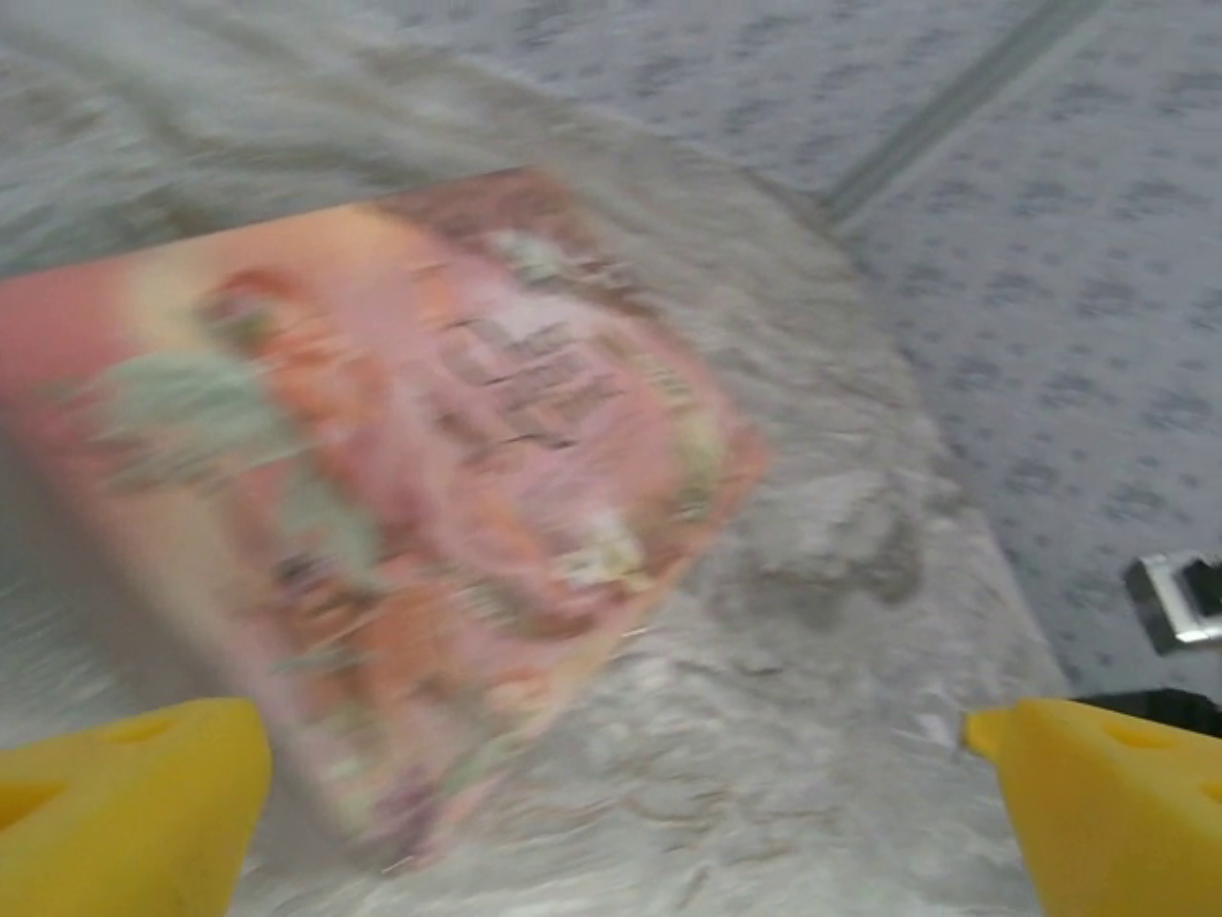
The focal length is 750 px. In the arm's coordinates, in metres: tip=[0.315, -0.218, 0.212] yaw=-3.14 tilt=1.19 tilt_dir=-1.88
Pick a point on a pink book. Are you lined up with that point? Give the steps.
Pink book: at (388, 449)
Where the gripper would land, going straight down: (225, 892)
Error right in the image ~ -0.007 m (measured parallel to the ground, though from here the point appears right of the landing spot)
Error up in the image ~ 0.110 m
Image right, in the arm's axes = (cos(yaw), sin(yaw)) = (cos(-3.14), sin(-3.14)) = (-1.000, -0.002)
Image up, in the arm's axes = (-sin(yaw), cos(yaw)) = (0.002, -1.000)
Move = error right * image right + error up * image up = -0.007 * (-1.000, -0.002) + 0.110 * (0.002, -1.000) = (0.007, -0.110) m
Goal = tip + move = (0.315, -0.218) + (0.007, -0.110) = (0.322, -0.328) m
Distance to move = sqrt(0.007**2 + (-0.110)**2) = 0.110 m
Lined up (within 0.02 m)? 0.110 >= 0.02, so no
